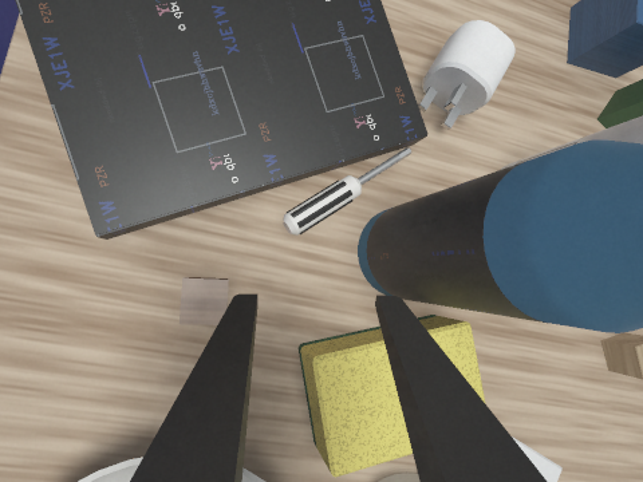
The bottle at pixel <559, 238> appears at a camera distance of 4in.
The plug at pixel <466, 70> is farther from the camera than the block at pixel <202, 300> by 2in.
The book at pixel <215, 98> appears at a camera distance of 8in.
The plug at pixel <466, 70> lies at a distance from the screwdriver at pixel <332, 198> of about 5in.
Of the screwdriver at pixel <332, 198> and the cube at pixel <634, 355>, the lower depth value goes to the screwdriver.
